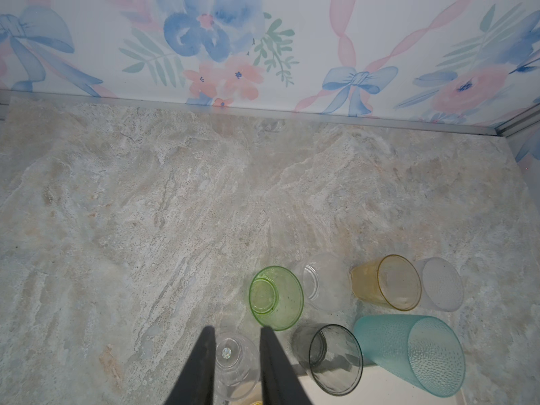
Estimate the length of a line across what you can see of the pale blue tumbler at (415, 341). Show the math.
Real size ≈ 8.1 cm
Edges: (397, 375), (429, 316)
Apparent size = √((429 − 397)² + (375 − 316)²) = 67 px
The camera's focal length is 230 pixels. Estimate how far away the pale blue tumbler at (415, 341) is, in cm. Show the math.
Depth = focal length × real size ÷ apparent size = 230 × 8.1 ÷ 67 = 27.8 cm
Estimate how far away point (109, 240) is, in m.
0.343
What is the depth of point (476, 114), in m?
0.569
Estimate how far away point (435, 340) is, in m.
0.276
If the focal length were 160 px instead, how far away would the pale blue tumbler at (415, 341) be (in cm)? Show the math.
Depth = focal length × real size ÷ apparent size = 160 × 8.1 ÷ 67 = 19.3 cm
